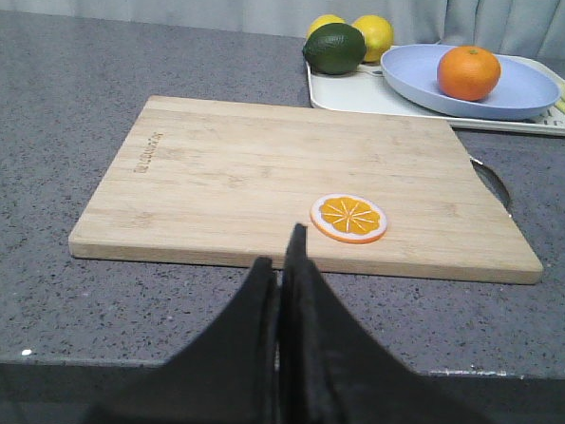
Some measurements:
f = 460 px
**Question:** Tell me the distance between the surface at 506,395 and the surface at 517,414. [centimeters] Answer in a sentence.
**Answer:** Measured point to point, the surface at 506,395 and the surface at 517,414 are 2.3 centimeters apart.

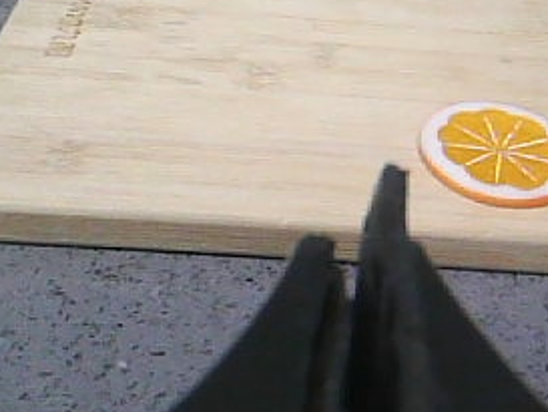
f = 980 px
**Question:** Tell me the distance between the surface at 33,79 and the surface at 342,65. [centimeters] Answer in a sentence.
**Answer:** Measured point to point, the surface at 33,79 and the surface at 342,65 are 11.8 centimeters apart.

